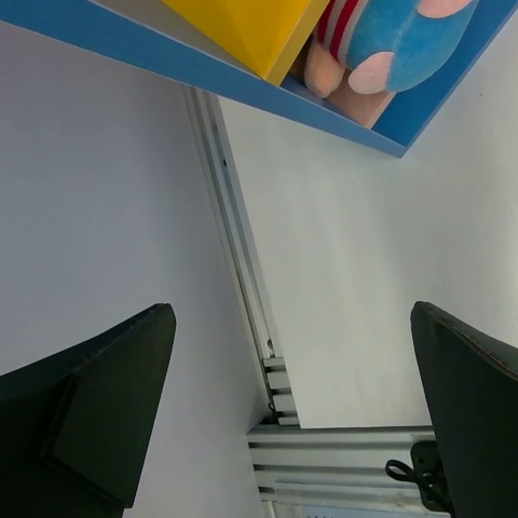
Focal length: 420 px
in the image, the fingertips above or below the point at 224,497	Above.
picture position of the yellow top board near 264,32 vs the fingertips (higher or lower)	Higher.
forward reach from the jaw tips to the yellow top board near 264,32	9 cm.
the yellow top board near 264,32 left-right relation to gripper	Left.
